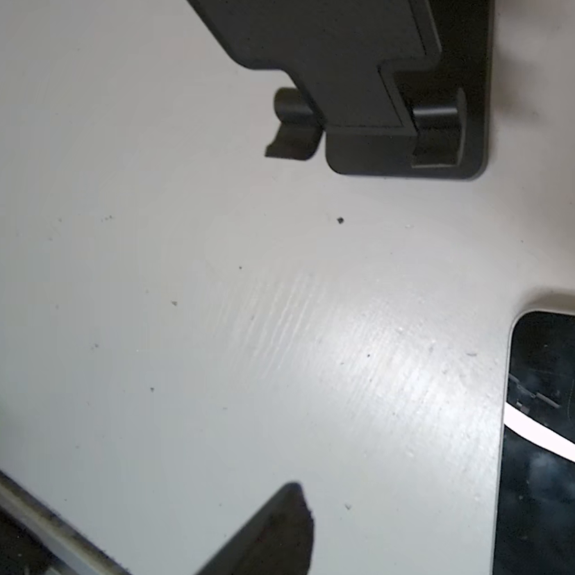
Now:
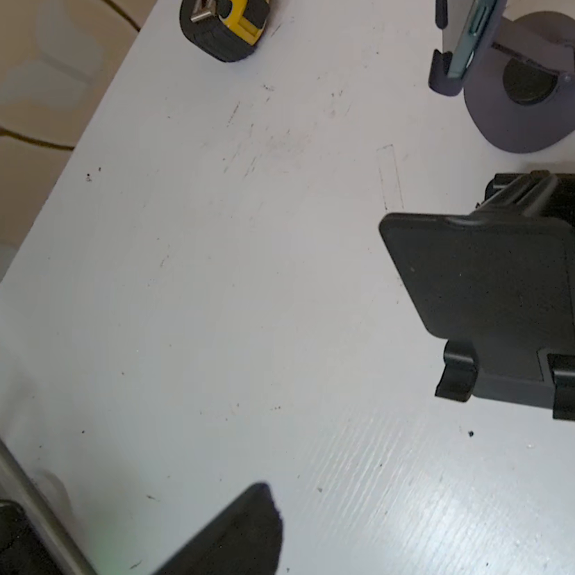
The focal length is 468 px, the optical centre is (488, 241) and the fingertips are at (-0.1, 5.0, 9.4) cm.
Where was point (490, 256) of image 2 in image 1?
out of view
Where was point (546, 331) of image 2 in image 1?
[374, 18]
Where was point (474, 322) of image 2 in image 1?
[284, 25]
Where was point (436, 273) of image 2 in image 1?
out of view
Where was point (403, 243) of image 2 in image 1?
out of view
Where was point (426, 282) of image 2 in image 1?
out of view
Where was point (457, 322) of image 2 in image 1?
[264, 31]
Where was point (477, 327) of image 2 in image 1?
[293, 39]
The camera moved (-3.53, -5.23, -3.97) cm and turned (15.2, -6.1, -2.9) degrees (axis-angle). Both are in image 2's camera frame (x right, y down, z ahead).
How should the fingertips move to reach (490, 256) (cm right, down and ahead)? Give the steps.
In image 1: out of view, so can't triangulate
Depth by eye ≈ 15.3 cm
Right of the camera = (x - centre x) * depth / focal length = (490 - 488) * 15.3 / 468 = 0.1 cm
Down from the camera = (y - centre y) * depth / focal length = (256 - 241) * 15.3 / 468 = 0.5 cm
From the fingertips = (right, down, depth) - fingertips = (0.1, 0.5, 15.3) - (-0.1, 5.0, 9.4) = (0.2, -4.5, 5.9) cm
Between the fingers? no
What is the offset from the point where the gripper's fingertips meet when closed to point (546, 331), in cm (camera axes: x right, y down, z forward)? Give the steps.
In image 1: (374, 18)
Lens distortion: small, but non-square pixels can throw off triangulation
Depth by eye ≈ 17.6 cm
Right of the camera ≈ 2.2 cm
Down from the camera ≈ 3.2 cm
From the fingertips = (right, down, depth) - fingertips = (2.2, 3.2, 17.6) - (-0.1, 5.0, 9.4) = (2.3, -1.8, 8.2) cm
Between the fingers? no
